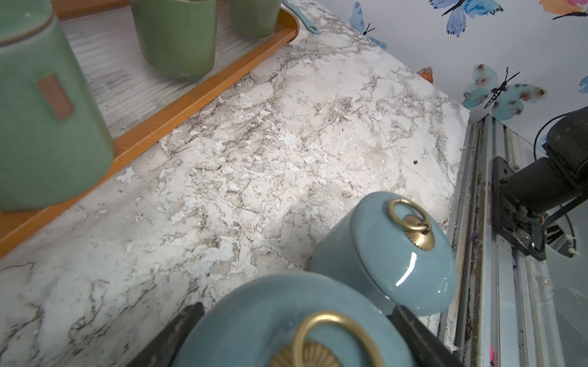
The camera sees pixel (389,171) at a depth of thirty-one centimetres.
Comparing how far pixel (408,358) and pixel (111,155) are from the camera, the nearer is pixel (408,358).
Seen from the camera, of pixel (30,279) and pixel (114,33) the further one is pixel (114,33).
The actual distance between pixel (114,33) and pixel (111,155) is close to twenty centimetres.
Pixel (496,154) and pixel (89,284) sit about sixty-three centimetres from each other.
From the camera's viewpoint, the closer of pixel (89,284) and pixel (496,154) is pixel (89,284).
